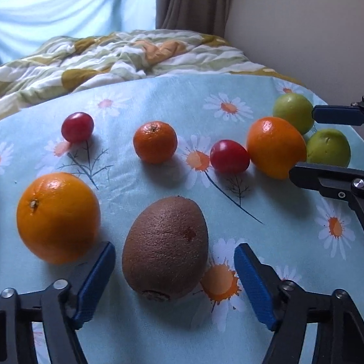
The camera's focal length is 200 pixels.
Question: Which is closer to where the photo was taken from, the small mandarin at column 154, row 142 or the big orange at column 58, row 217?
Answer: big orange

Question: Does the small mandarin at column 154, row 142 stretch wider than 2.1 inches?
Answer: no

